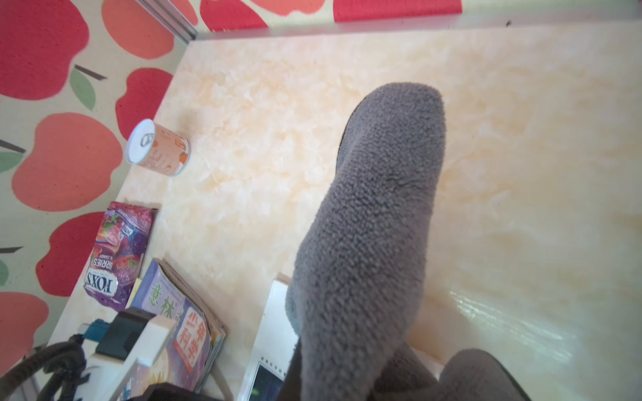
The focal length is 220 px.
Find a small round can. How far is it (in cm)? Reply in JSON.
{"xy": [157, 149], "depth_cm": 36.2}
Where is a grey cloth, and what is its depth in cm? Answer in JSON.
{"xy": [386, 137], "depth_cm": 8.3}
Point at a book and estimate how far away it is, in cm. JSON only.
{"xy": [166, 297], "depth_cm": 32.3}
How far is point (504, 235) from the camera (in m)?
0.20
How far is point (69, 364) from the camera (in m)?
0.18
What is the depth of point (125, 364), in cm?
17.9
